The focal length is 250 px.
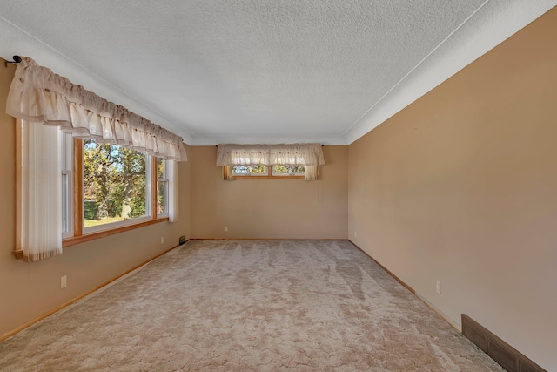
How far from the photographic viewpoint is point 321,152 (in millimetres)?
5531

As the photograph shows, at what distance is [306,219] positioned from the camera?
18.7 ft

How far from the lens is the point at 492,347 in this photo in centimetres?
173

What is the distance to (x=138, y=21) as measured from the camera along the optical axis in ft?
5.76

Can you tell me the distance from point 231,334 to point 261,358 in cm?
39

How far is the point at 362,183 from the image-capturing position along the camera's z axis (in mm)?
4711

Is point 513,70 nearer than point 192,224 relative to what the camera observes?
Yes

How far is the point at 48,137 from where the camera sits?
2.20 m

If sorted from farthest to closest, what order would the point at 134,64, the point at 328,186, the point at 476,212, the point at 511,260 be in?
the point at 328,186 > the point at 134,64 > the point at 476,212 > the point at 511,260

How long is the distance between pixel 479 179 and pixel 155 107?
4.02m

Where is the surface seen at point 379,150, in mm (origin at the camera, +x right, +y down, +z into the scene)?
(1593, -561, 3854)

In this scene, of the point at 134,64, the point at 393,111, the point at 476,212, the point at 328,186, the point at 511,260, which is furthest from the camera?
the point at 328,186

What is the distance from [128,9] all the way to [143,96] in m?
1.79

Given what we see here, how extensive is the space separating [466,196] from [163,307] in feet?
9.85

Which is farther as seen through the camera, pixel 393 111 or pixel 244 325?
pixel 393 111

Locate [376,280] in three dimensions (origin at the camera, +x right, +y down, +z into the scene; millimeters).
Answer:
(1301, 1249, 3260)

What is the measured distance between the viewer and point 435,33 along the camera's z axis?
188 centimetres

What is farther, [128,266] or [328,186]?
[328,186]

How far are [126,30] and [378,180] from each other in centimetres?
362

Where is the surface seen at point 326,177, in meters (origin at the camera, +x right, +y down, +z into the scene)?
(1.12, -0.20, 5.68)

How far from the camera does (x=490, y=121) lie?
5.82 ft

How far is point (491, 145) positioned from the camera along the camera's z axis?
1.77 m

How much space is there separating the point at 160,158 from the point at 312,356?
4.08 m
